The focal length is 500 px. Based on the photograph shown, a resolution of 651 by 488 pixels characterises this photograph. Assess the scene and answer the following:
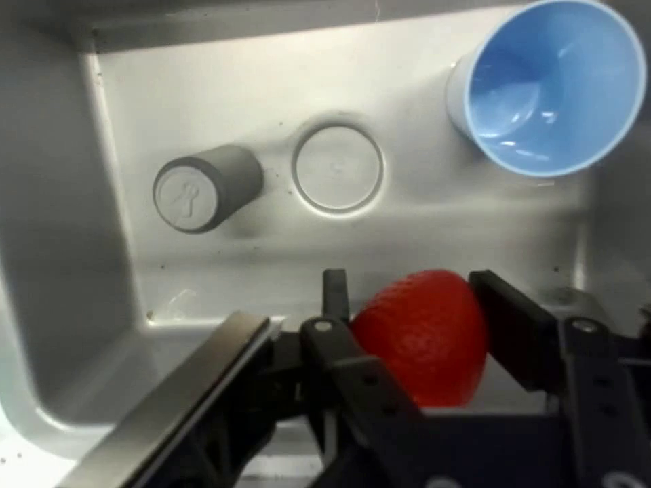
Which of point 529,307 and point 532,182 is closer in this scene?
point 529,307

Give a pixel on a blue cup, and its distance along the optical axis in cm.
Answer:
(548, 95), 19.4 cm

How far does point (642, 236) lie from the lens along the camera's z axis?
172 millimetres

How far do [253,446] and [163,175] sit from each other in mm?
103

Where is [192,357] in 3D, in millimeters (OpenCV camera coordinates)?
(-29, 25, 111)

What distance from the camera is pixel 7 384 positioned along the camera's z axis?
7.32 inches

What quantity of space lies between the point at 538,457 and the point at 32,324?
17.9 cm

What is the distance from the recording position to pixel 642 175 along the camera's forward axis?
0.561 ft

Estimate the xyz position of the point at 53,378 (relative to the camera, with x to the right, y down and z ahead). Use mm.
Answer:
(-105, 52, 194)

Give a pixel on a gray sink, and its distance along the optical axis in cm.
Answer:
[53, 203], 20.1 cm

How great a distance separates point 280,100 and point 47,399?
0.15 meters

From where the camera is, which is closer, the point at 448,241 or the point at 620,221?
the point at 620,221

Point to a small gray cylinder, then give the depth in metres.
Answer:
(209, 189), 0.175 metres

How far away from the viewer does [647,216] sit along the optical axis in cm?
16.9

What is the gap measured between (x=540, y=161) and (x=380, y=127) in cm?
7.4

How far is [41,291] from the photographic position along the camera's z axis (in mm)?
192

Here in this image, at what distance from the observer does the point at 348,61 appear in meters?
0.21

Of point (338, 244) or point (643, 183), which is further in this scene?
point (338, 244)

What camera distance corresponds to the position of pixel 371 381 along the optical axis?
0.311 ft

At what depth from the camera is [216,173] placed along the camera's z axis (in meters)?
0.18
